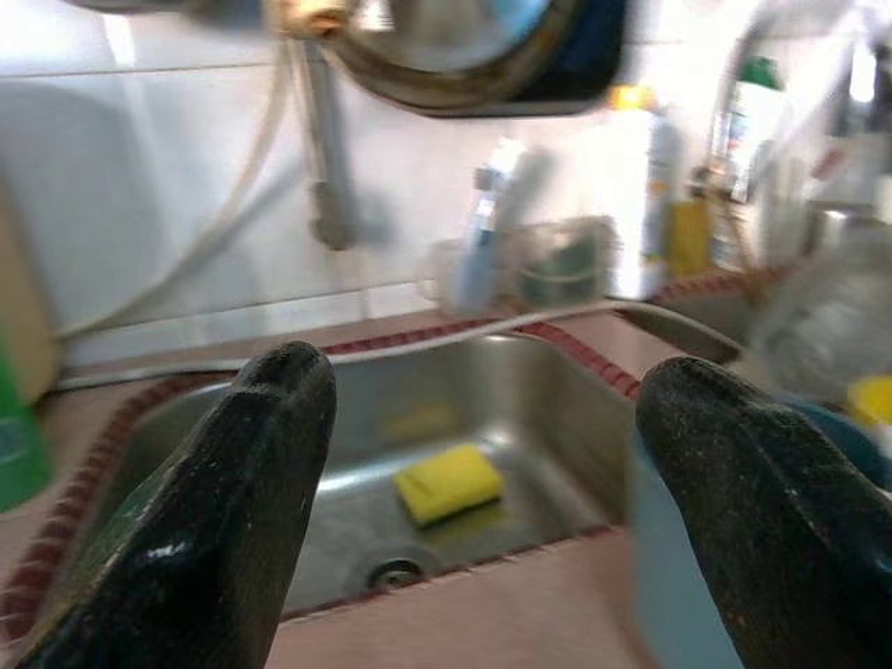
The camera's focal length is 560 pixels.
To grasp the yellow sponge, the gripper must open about 6.7 cm.
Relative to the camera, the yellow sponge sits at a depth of 55.7 cm.
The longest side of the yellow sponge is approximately 9.9 cm.
